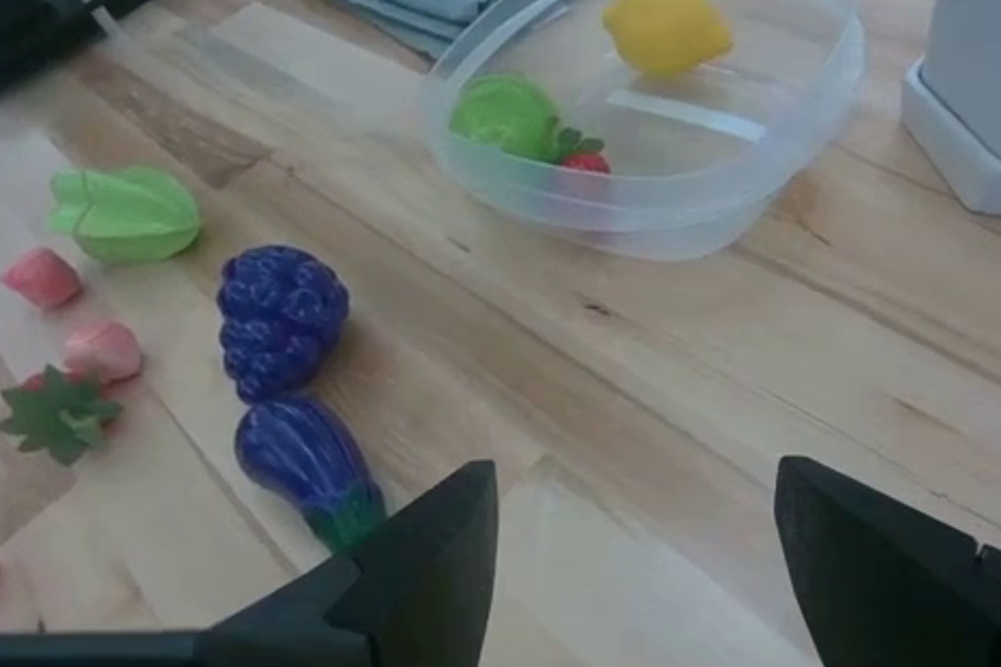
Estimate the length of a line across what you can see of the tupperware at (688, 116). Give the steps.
Real size ≈ 17.0 cm
Opposite edges: (425, 116), (843, 116)
Size in pixels = 843 - 425 = 418 px
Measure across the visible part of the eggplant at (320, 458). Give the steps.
Real size ≈ 2.9 cm
Opposite edges: (285, 498), (346, 431)
Size in pixels = sqrt((346 - 285)^2 + (498 - 431)^2) = 91 px
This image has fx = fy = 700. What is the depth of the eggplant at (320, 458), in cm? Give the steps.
Depth = focal length * real size / size in pixels = 700 * 2.9 / 91 = 22.3 cm
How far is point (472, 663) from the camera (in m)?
0.089
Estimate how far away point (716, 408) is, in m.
0.245
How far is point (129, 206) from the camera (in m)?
0.335
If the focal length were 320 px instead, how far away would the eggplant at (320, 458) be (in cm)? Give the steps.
Depth = focal length * real size / size in pixels = 320 * 2.9 / 91 = 10.2 cm
